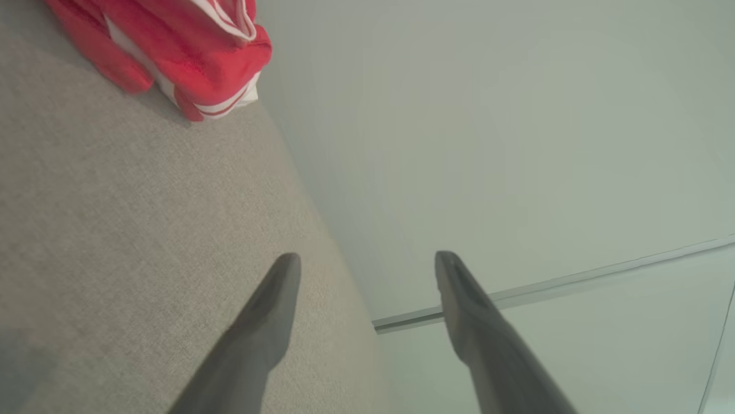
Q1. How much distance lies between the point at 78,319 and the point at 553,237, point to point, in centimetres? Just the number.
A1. 89.1

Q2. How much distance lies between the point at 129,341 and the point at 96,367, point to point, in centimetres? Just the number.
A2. 1.7

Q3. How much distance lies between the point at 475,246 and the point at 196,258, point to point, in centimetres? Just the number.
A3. 74.3

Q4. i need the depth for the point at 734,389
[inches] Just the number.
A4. 36.9

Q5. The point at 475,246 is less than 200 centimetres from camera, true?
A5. Yes

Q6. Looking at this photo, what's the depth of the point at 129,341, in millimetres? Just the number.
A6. 149

